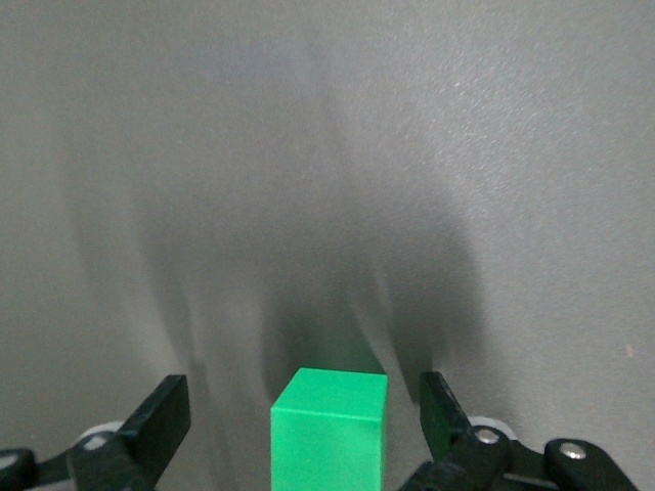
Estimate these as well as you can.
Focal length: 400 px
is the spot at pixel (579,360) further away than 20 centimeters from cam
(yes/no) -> No
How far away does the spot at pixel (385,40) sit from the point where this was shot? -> Approximately 13.7 centimeters
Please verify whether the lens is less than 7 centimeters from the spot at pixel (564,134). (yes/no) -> No
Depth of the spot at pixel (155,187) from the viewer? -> Approximately 15.8 centimeters
